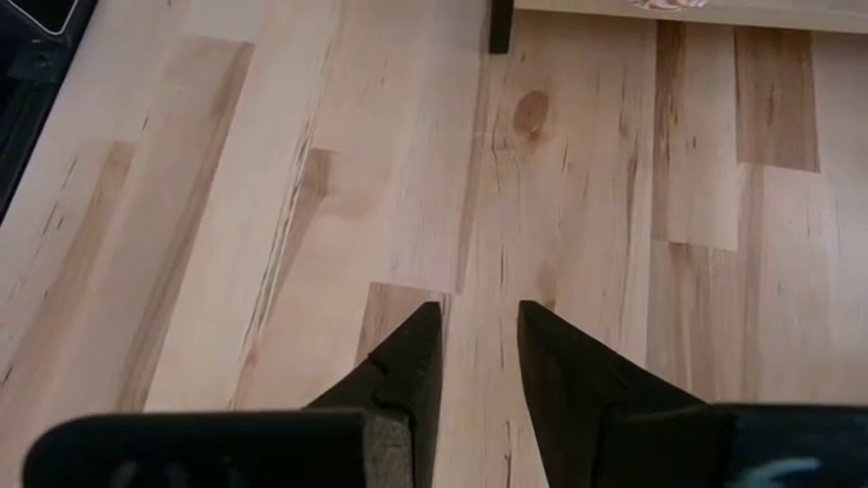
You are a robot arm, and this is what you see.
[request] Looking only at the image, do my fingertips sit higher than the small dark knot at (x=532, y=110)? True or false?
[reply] False.
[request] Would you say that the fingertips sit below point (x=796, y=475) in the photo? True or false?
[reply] False.
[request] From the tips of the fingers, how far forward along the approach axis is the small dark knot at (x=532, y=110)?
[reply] 14.9 centimetres.
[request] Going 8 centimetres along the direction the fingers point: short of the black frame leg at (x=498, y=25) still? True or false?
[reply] True.
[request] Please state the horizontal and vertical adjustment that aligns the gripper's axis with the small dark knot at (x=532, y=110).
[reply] 3.7 centimetres to the right, then 4.1 centimetres up.
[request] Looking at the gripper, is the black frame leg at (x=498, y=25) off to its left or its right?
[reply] Right.
